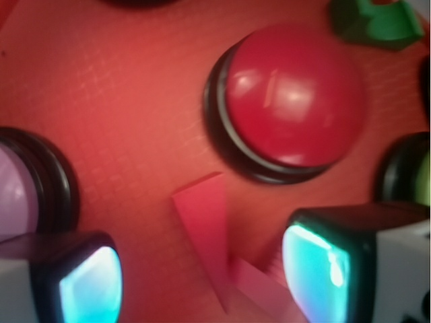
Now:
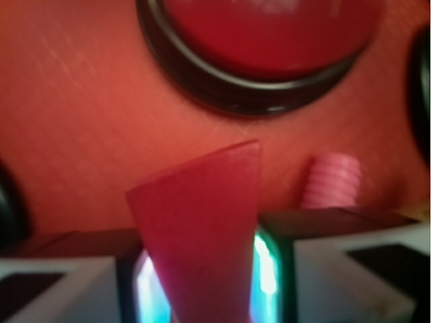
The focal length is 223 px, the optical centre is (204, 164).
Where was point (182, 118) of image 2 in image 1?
[213, 169]
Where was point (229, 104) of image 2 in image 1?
[249, 169]
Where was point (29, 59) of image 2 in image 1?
[114, 98]
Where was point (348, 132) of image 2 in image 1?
[325, 205]
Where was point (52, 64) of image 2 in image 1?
[131, 107]
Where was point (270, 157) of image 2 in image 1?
[267, 210]
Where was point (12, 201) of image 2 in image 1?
[71, 197]
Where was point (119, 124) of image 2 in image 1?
[168, 162]
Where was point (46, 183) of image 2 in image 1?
[101, 190]
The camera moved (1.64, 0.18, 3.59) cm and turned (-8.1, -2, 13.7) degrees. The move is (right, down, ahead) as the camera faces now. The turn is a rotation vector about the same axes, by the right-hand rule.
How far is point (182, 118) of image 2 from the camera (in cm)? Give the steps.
Same point in image 1: (213, 169)
Lens distortion: small
Corrected for the turn = (213, 169) rotated by (8.1, 2, -13.7) degrees = (218, 134)
Disparity in x = 218 - 182 = 36 px
Pixels from centre = 218 - 204 = 14 px
Depth = (focal length * move right - pixels from centre * move ahead) / disparity = (223 * 1.64 - 14 * 3.59) / 36 = (365.72 - 50.26) / 36 = 315.46 / 36 = 8.8 cm
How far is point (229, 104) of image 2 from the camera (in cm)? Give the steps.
Same point in image 1: (249, 169)
Lens distortion: small
Corrected for the turn = (249, 169) rotated by (8.1, 2, -13.7) degrees = (254, 126)
Disparity in x = 254 - 229 = 25 px
Pixels from centre = 254 - 204 = 50 px
Depth = (focal length * move right - pixels from centre * move ahead) / disparity = (223 * 1.64 - 50 * 3.59) / 25 = (365.72 - 179.5) / 25 = 186.22 / 25 = 7.4 cm
